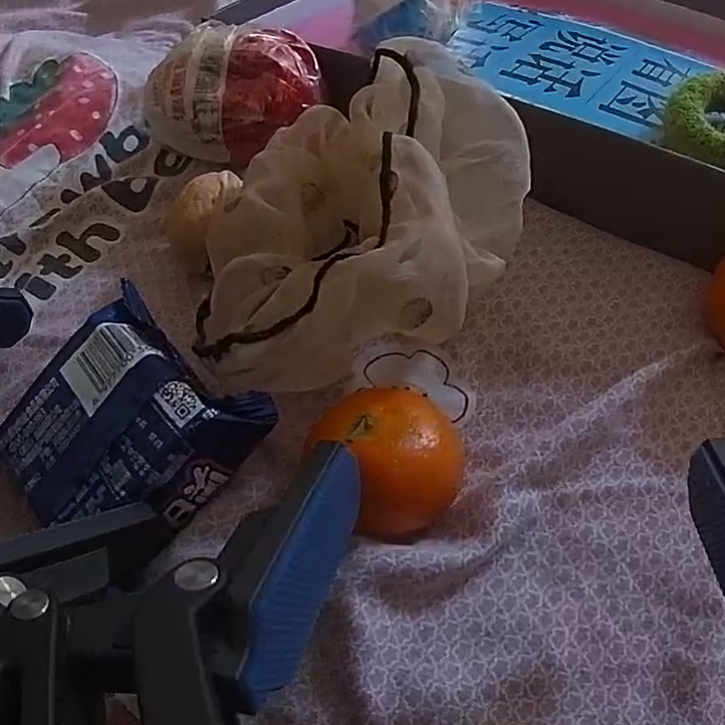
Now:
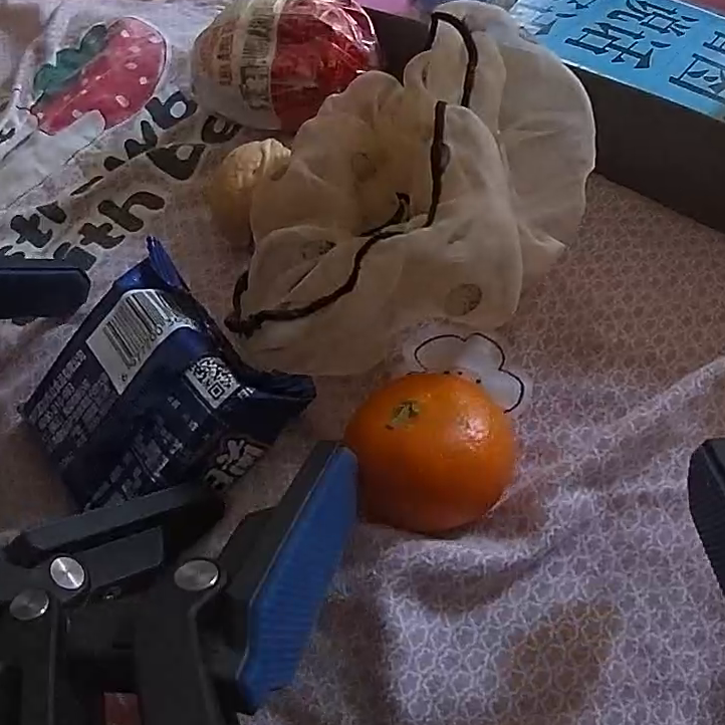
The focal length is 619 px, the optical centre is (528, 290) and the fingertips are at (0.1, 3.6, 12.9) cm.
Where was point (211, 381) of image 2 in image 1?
[177, 402]
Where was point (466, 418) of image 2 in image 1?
[418, 428]
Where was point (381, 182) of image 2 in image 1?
[328, 210]
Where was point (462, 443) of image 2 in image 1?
[416, 451]
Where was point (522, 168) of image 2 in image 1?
[462, 193]
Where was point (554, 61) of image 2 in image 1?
[490, 92]
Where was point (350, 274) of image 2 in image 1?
[310, 295]
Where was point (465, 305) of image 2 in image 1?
[416, 319]
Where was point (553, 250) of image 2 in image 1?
[496, 267]
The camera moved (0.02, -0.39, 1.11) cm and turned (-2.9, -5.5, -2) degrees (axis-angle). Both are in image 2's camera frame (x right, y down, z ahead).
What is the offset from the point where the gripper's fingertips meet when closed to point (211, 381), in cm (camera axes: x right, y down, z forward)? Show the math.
Same point in image 1: (177, 402)
Lens distortion: too large to triangulate
Depth ≈ 12.1 cm
Right of the camera ≈ -6.9 cm
Down from the camera ≈ 2.0 cm
Offset = (right, down, depth) - fingertips = (-6.9, 2.0, 12.1) - (0.1, 3.6, 12.9) = (-7.0, -1.6, -0.8) cm
Between the fingers? no
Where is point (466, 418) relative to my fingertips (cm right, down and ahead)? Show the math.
Same point in image 1: (418, 428)
Lens distortion: too large to triangulate
Depth ≈ 12.5 cm
Right of the camera = (x - centre x) * depth / focal length = (466 - 528) * 12.5 / 619 = -1.3 cm
Down from the camera = (y - centre y) * depth / focal length = (418 - 290) * 12.5 / 619 = 2.6 cm
Offset = (right, down, depth) - fingertips = (-1.3, 2.6, 12.5) - (0.1, 3.6, 12.9) = (-1.4, -1.0, -0.4) cm
Between the fingers? maybe
